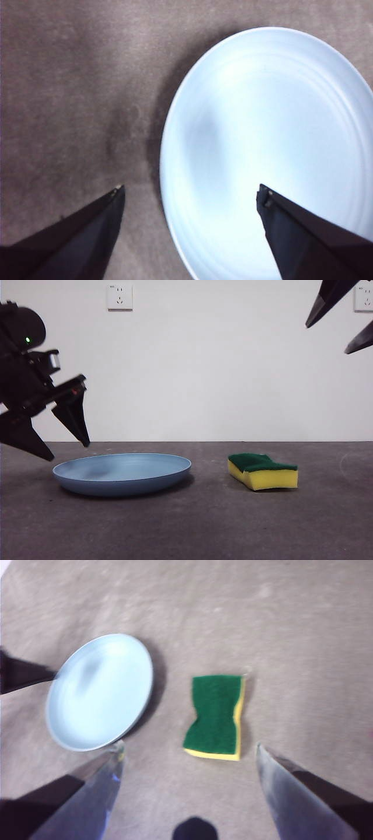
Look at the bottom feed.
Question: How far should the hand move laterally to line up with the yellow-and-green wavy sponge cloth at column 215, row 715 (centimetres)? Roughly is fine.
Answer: Right 3 centimetres.

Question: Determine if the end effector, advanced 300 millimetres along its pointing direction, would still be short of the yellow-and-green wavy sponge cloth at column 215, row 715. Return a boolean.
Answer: False

